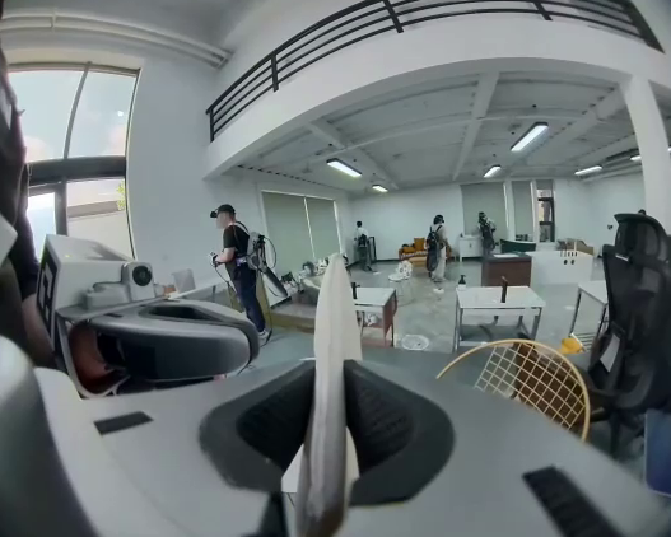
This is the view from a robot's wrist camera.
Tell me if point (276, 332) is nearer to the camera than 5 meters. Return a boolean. True
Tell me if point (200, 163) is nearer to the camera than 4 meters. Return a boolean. True
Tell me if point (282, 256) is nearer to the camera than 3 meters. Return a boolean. False
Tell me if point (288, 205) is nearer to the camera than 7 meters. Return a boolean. True
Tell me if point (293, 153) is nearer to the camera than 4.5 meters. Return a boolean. True
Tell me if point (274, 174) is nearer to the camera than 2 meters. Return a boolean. False
